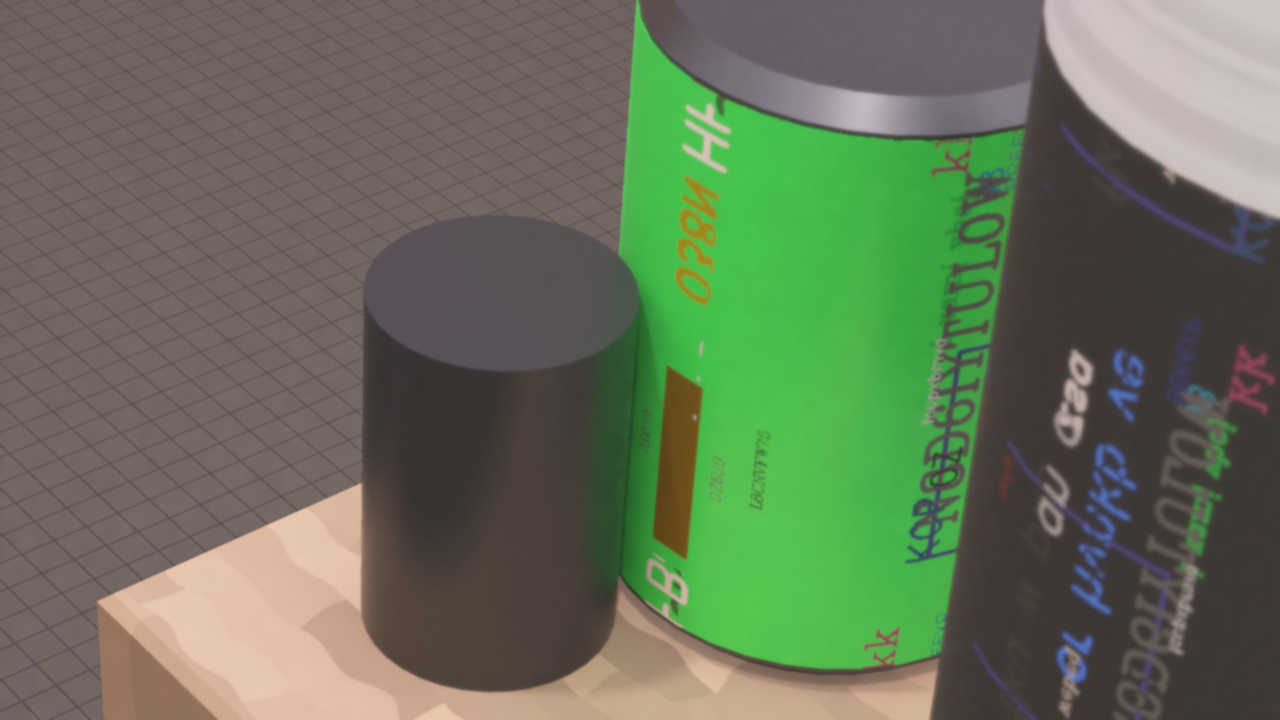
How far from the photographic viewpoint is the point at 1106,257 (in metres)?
0.339

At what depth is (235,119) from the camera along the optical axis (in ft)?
7.215

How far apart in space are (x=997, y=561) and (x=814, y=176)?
7.6 centimetres

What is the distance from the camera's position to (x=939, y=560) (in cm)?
47.3

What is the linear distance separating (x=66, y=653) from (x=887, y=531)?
51.47 inches

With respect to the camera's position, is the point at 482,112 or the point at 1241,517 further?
the point at 482,112

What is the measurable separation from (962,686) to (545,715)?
0.330 ft

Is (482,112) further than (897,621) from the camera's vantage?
Yes

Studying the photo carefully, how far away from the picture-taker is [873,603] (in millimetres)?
474

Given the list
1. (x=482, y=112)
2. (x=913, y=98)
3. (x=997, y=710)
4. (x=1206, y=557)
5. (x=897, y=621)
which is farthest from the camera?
(x=482, y=112)

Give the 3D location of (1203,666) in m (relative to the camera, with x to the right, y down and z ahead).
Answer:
(0.067, 0.036, 0.354)

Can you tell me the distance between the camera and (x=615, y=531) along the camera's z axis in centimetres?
47.8

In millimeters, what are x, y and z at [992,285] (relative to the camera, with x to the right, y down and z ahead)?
(53, -11, 443)

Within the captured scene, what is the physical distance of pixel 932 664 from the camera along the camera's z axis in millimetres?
492

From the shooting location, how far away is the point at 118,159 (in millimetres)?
2144

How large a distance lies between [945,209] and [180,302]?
1.612 metres

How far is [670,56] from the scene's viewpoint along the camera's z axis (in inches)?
17.21
